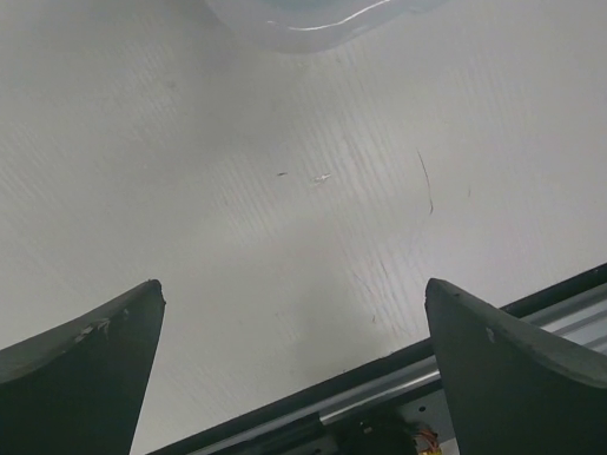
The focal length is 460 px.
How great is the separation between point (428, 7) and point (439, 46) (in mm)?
22

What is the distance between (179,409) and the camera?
0.375m

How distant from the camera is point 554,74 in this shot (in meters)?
0.283

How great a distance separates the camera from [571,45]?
277 mm

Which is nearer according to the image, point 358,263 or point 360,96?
point 360,96

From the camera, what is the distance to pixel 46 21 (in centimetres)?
23.8

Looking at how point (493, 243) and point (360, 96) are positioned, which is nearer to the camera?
point (360, 96)

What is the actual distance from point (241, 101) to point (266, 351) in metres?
0.192

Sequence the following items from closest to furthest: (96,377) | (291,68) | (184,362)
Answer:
(96,377) → (291,68) → (184,362)

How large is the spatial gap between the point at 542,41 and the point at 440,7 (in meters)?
0.068

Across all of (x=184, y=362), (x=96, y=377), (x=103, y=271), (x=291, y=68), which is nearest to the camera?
(x=96, y=377)

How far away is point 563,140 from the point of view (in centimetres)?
30.4

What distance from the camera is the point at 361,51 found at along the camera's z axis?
26.4 centimetres

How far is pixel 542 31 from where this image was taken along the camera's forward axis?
0.889 ft

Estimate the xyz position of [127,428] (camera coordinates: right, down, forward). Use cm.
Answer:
(-4.5, 5.2, 11.6)

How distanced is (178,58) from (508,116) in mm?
203

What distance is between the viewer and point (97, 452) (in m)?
0.099

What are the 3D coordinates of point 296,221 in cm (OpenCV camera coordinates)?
(-0.5, -0.4, 30.7)

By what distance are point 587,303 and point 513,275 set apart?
0.086 m

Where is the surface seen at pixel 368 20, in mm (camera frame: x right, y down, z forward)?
(36, -115, 256)

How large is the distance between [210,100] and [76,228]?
0.120 meters

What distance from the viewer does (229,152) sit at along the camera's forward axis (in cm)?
28.1

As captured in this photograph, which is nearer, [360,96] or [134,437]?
[360,96]
